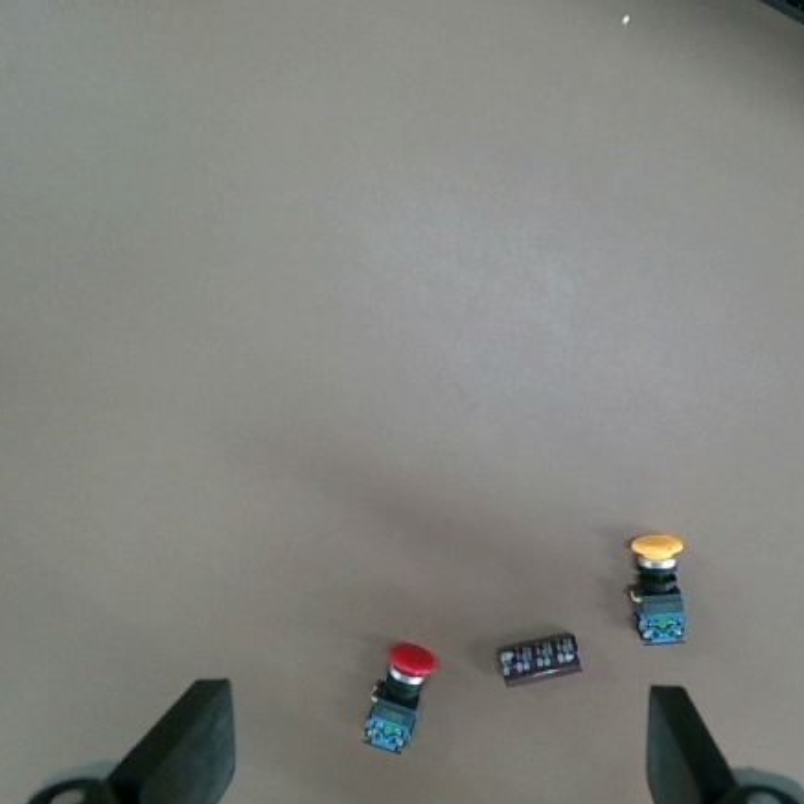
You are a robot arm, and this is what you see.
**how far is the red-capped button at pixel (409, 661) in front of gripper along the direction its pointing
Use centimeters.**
About 37.7 centimeters

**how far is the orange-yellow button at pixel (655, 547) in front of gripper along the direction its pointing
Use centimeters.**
About 37.1 centimeters

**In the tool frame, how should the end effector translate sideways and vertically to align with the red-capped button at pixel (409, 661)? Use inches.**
Left by 2.0 inches and down by 6.1 inches

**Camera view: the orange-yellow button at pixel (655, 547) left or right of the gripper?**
Right

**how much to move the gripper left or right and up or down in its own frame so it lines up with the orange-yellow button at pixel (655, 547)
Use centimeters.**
Right by 13.7 centimeters and down by 6.2 centimeters

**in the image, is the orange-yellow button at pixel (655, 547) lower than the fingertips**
No

